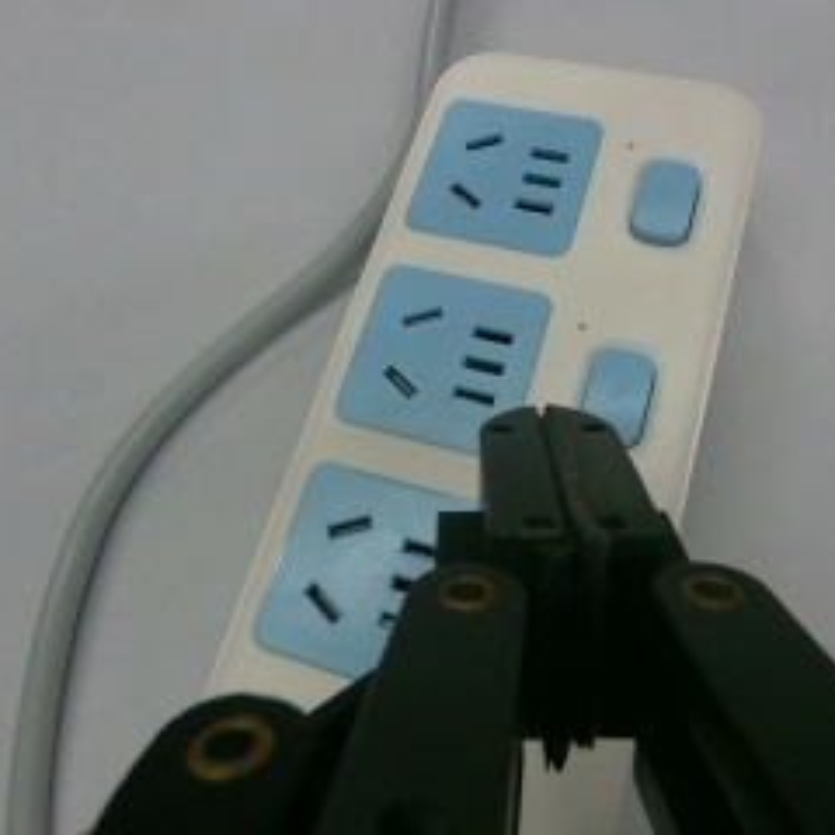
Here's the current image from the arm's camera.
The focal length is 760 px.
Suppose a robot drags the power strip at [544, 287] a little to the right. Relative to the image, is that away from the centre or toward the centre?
away from the centre
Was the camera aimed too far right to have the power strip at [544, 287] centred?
no
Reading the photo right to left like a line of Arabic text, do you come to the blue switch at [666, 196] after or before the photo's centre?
before
